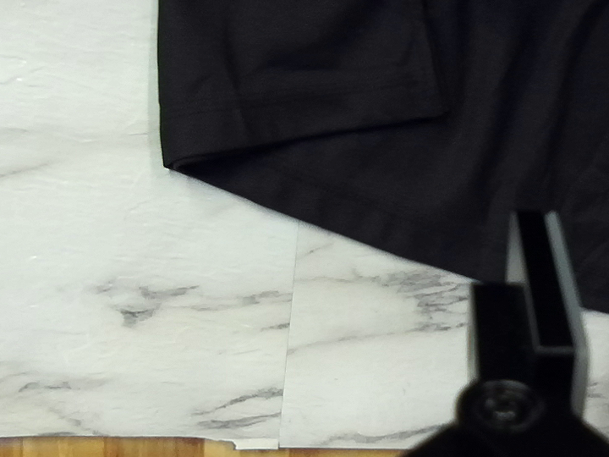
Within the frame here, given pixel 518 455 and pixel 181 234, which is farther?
pixel 181 234

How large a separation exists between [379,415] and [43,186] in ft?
0.686

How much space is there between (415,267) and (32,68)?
20.9 centimetres

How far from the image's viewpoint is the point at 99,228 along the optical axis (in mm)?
451

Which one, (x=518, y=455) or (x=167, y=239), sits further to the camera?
(x=167, y=239)

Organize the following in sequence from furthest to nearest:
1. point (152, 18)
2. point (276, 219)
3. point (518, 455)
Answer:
1. point (276, 219)
2. point (152, 18)
3. point (518, 455)

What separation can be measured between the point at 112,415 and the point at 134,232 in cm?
9.8

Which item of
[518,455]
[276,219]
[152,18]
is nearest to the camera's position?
[518,455]

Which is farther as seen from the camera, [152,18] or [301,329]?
[301,329]

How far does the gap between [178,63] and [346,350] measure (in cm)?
17.1

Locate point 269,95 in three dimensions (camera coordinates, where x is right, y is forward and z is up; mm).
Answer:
(-16, 435, 64)

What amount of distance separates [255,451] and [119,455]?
0.229 ft

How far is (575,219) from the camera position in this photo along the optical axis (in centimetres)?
46.6

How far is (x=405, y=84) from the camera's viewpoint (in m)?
0.442

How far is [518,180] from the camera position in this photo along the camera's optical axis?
45.6 cm

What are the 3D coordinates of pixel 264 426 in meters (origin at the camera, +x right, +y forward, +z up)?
(-0.020, 0.484, -0.106)

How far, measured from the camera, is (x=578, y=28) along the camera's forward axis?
0.441m

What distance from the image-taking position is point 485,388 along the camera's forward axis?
107 millimetres

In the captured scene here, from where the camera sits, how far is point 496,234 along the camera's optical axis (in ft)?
1.518

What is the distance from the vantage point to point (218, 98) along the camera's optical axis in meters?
0.434

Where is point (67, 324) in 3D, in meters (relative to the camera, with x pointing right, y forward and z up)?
(-0.115, 0.462, -0.048)

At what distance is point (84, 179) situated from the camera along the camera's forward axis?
444 millimetres

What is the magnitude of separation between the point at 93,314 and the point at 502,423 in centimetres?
38.2
